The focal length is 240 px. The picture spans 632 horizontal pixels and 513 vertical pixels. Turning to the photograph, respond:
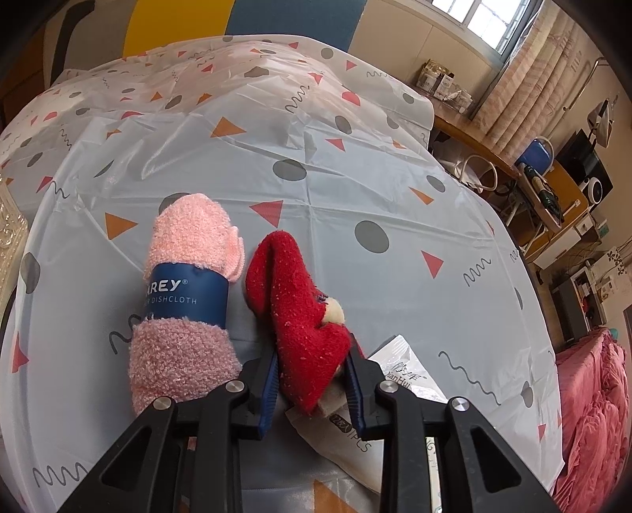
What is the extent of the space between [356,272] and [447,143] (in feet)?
2.562

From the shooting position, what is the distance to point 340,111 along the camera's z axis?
278mm

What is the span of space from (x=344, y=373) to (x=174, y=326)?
7.3 centimetres

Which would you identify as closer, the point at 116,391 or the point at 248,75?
the point at 116,391

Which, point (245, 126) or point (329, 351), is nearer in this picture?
point (329, 351)

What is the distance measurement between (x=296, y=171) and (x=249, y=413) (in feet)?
0.644

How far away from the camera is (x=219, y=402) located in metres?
0.067

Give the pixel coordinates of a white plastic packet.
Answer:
[399,374]

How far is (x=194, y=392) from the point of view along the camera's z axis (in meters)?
0.077

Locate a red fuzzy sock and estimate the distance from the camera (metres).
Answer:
(296, 304), 0.103 metres

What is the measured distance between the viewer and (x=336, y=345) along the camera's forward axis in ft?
0.314

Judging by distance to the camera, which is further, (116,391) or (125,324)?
(125,324)

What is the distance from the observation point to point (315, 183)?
20.4cm

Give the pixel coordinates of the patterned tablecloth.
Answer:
[316, 138]

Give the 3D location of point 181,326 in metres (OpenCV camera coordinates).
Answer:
(-0.051, 0.020, 0.085)

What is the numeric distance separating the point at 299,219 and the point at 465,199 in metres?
0.260

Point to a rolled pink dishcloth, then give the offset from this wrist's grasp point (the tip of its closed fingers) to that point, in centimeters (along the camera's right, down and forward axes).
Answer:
[185,299], offset (-5.3, -2.6, -3.7)

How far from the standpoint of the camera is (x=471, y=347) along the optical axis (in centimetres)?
16.3

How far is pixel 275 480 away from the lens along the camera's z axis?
8.9 cm

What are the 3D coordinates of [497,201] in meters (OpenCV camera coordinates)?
(1.173, -0.461, 1.132)

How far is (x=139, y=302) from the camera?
4.62 inches
